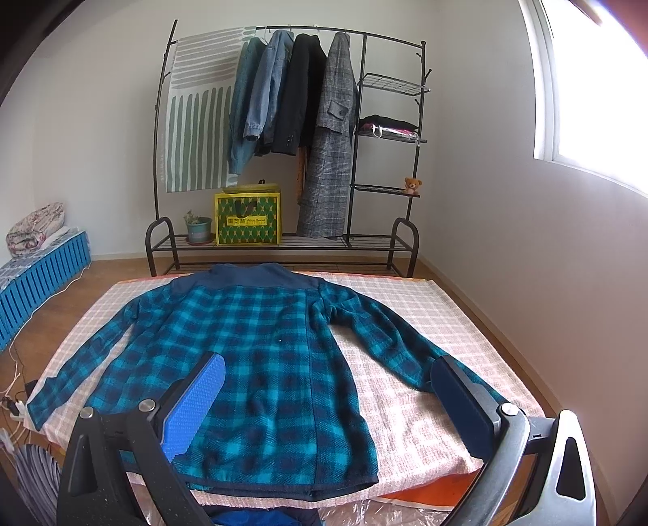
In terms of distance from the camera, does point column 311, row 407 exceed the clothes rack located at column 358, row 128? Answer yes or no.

no

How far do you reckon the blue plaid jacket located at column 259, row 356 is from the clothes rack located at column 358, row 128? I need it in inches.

Roughly 44.1 in.

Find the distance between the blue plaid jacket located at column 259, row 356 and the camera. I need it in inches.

15.7 in or so.

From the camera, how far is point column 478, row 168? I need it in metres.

Its depth is about 1.087 m.

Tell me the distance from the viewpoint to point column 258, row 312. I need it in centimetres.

Close to 53.7 cm.

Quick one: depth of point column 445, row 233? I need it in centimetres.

Estimated at 146.0 cm.

